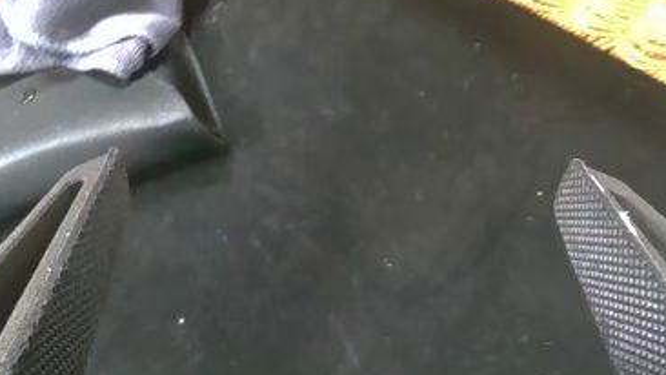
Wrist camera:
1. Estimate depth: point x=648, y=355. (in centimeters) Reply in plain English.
The image puts point x=648, y=355 at a depth of 9.4 cm.
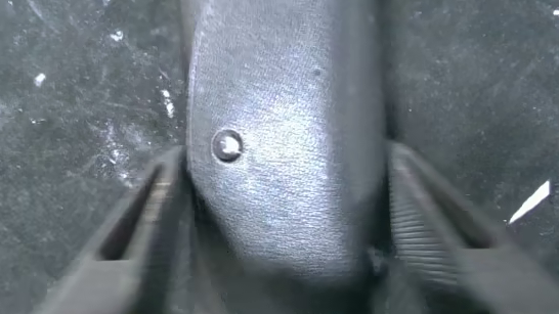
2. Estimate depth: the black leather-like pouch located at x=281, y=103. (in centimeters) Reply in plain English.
The image puts the black leather-like pouch located at x=281, y=103 at a depth of 9.8 cm.
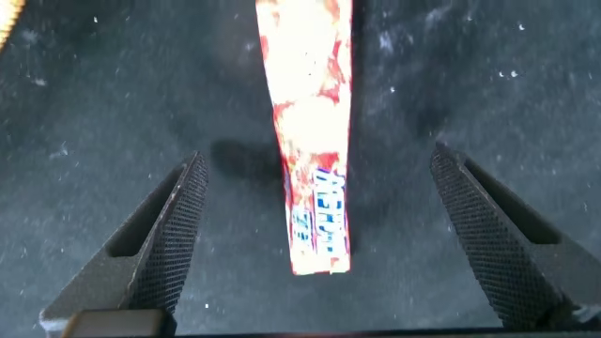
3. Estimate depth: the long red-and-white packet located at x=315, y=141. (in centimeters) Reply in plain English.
The image puts the long red-and-white packet located at x=315, y=141 at a depth of 11.3 cm.
